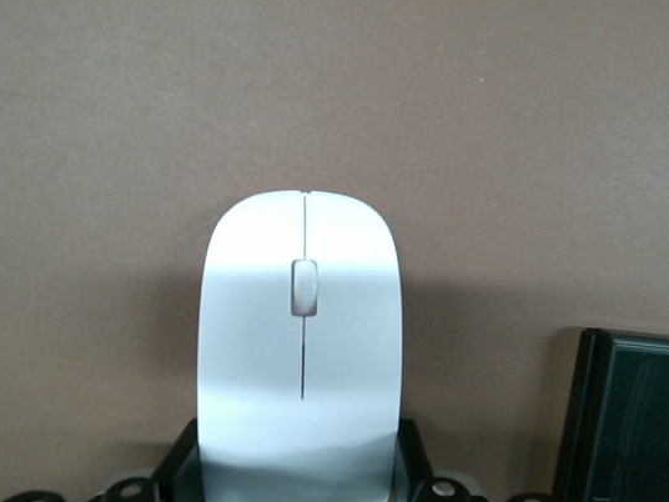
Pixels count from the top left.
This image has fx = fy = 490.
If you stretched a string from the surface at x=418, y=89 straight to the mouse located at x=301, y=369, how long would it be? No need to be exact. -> Roughly 0.09 metres.
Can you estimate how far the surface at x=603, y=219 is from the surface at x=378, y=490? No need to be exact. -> Roughly 0.12 metres.
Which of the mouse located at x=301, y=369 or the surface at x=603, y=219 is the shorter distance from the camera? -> It's the mouse located at x=301, y=369.
